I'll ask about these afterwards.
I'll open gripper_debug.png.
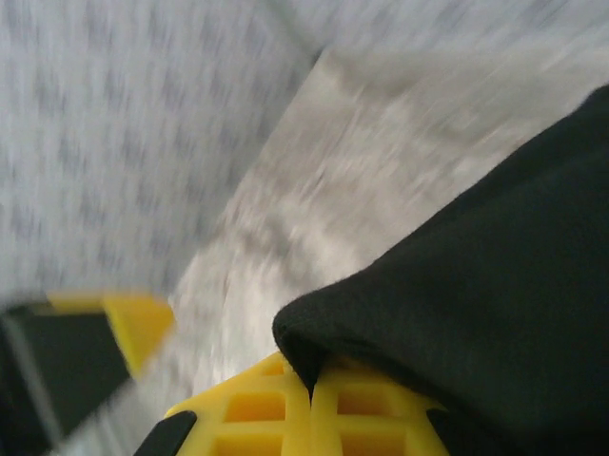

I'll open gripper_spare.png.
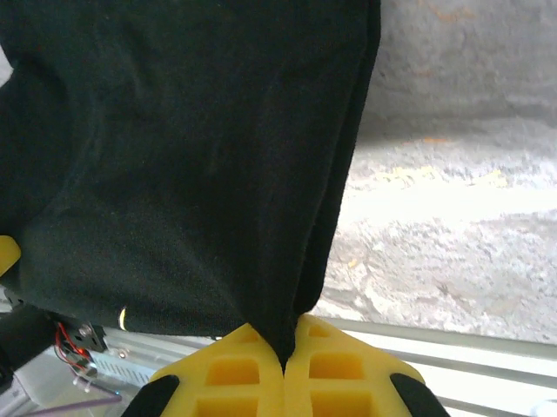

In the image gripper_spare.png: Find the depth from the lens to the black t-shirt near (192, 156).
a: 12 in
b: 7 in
b
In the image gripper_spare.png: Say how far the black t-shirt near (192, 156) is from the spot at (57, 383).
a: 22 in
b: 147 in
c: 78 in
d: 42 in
a
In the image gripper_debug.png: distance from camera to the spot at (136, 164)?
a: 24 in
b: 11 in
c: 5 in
a
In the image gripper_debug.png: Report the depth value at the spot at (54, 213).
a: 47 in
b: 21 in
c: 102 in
b
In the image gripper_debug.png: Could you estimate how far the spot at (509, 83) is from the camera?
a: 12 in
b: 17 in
b
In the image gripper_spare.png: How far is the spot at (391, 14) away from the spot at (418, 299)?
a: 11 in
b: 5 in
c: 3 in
b
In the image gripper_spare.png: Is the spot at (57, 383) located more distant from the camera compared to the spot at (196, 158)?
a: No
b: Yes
b
